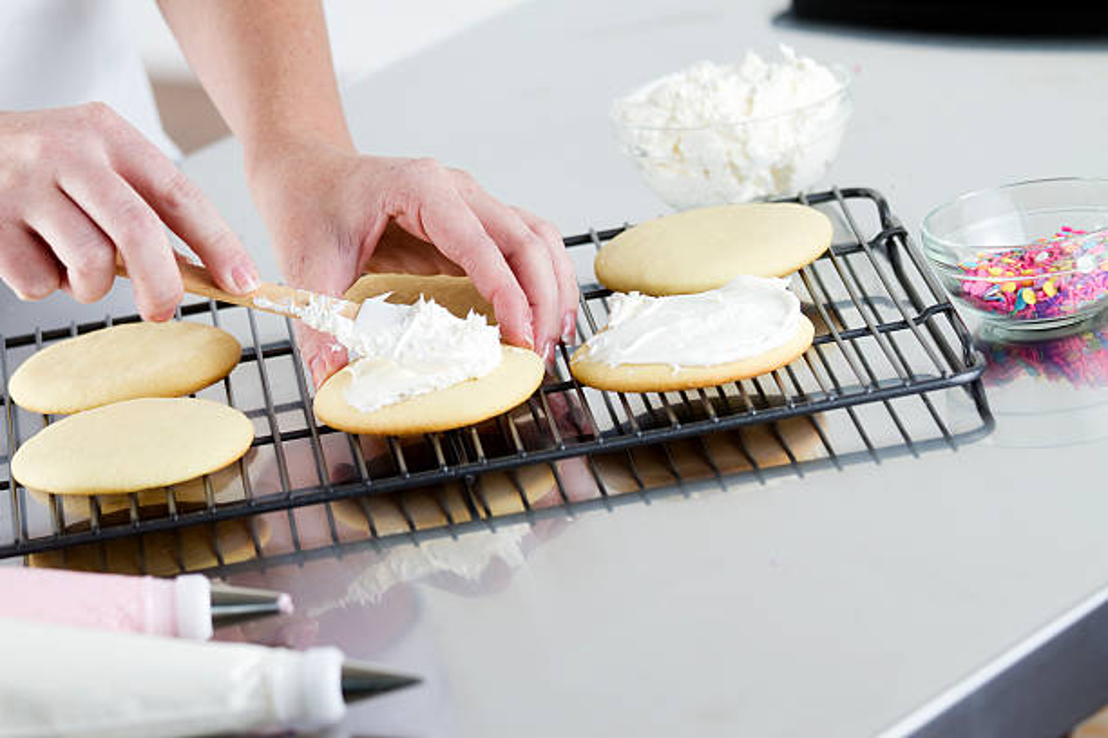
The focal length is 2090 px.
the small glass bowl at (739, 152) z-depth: 0.931 metres.
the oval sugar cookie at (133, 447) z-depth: 0.753 metres.
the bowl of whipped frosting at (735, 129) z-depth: 0.926 metres.
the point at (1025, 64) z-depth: 1.085 metres.
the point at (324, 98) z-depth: 0.968 metres.
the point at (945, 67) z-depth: 1.105 metres.
